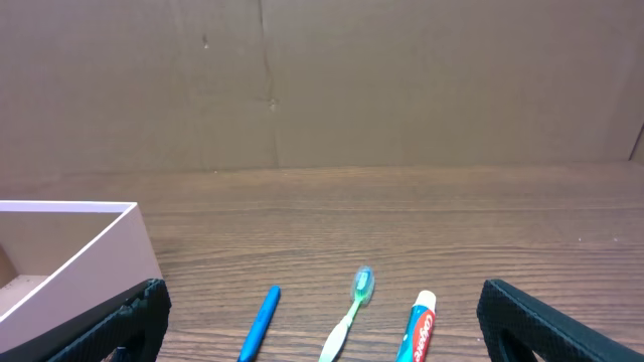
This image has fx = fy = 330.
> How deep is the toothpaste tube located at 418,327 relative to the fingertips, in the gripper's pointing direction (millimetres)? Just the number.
129
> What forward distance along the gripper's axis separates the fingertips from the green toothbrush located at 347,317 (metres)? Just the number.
0.153
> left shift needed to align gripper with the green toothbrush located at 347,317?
no
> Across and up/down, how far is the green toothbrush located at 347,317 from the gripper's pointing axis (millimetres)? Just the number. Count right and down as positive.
[26, 173]
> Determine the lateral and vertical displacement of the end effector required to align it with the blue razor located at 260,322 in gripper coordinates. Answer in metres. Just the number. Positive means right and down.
[-0.055, 0.173]
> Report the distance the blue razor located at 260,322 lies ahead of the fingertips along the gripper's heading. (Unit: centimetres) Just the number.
14.6
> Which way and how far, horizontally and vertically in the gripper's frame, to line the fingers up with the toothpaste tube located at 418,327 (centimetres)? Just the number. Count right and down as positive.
[8.4, 15.8]
